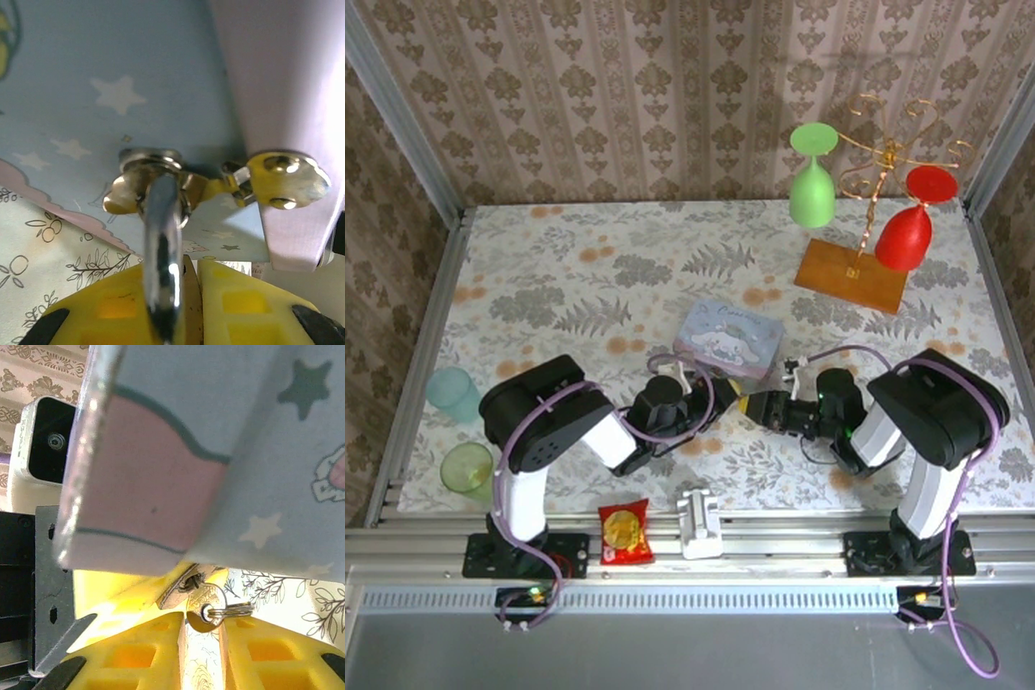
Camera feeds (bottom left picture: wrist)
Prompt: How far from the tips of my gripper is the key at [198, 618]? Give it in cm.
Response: 1.0

